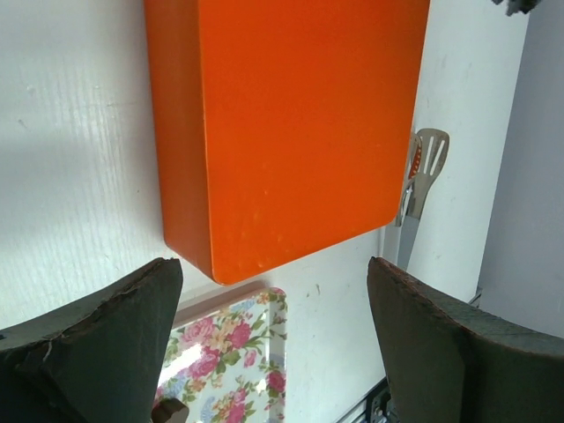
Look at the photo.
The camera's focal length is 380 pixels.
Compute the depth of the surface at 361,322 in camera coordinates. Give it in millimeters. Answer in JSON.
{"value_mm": 511}
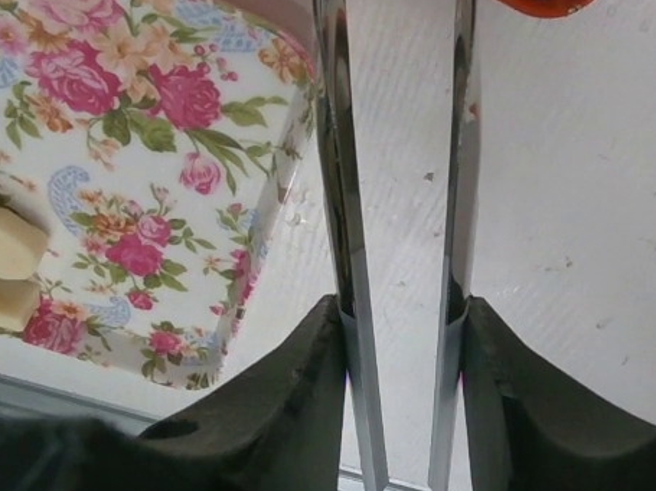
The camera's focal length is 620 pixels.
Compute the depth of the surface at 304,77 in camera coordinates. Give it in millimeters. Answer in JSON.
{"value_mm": 212}
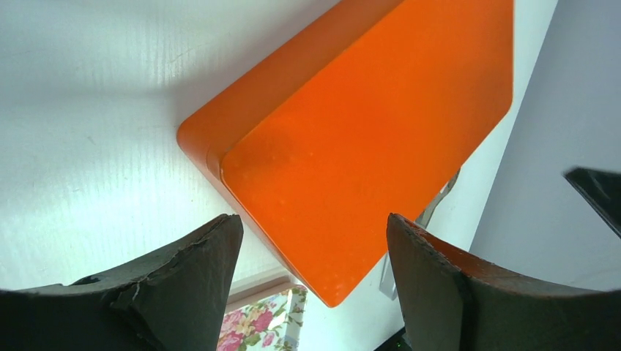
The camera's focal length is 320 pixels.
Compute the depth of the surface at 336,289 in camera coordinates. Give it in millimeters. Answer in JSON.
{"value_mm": 281}
